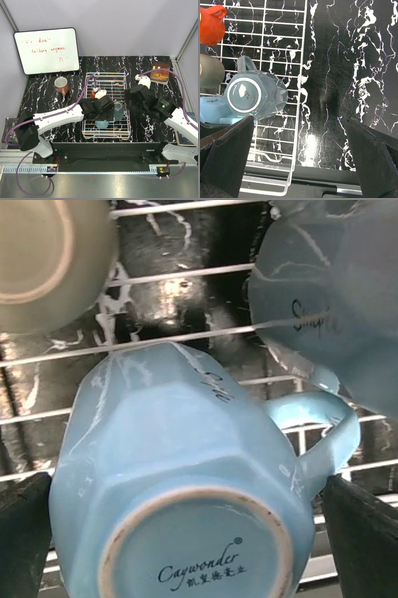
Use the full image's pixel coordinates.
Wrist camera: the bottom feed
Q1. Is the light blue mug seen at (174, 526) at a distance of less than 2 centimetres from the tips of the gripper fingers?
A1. nope

